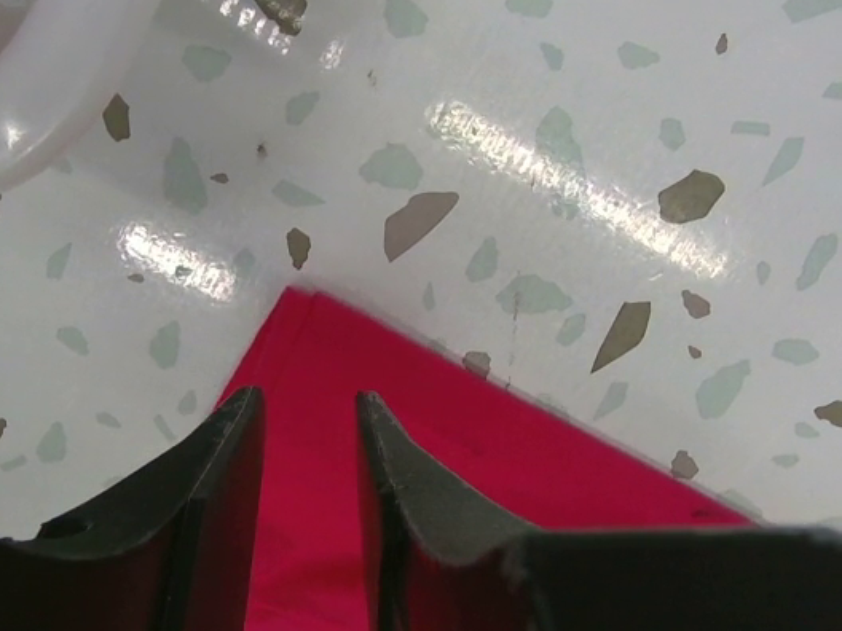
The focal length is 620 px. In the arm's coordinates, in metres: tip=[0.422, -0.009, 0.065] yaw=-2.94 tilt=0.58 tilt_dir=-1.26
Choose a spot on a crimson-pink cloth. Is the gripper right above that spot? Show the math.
Crimson-pink cloth: pixel (319, 352)
Spot straight below the gripper: (324, 336)
Offset right in the picture ≈ -0.001 m
Offset up in the picture ≈ -0.005 m
Picture right, in the arm's axes = (cos(yaw), sin(yaw)) = (cos(-2.94), sin(-2.94)) = (-0.980, -0.200)
Picture up, in the arm's axes = (-sin(yaw), cos(yaw)) = (0.200, -0.980)
Move = offset right × picture right + offset up × picture up = -0.001 × (-0.980, -0.200) + (-0.005) × (0.200, -0.980) = (0.000, 0.005) m
New position = tip + move = (0.422, -0.009) + (0.000, 0.005) = (0.422, -0.004) m
Distance to move = √(0.000² + 0.005²) = 0.005 m
Lined up (within 0.02 m)? 0.005 < 0.02, so yes
